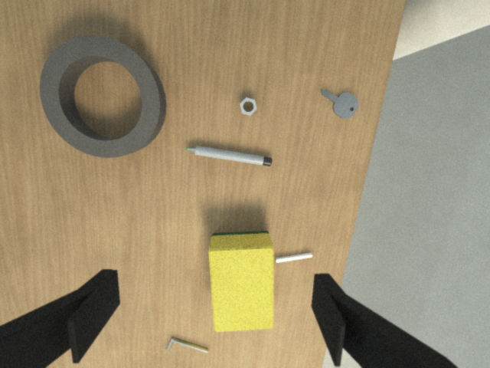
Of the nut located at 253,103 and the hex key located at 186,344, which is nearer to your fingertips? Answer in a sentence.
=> It's the nut.
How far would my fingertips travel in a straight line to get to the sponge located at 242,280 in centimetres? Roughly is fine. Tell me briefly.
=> 16 centimetres from the fingertips.
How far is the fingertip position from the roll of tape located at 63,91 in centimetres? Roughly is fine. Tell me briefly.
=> 24 centimetres.
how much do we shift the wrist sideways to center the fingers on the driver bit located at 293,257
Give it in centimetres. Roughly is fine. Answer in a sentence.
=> It's 8 centimetres to the right.
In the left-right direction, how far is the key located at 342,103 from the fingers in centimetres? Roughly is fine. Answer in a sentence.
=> It's 12 centimetres to the right.
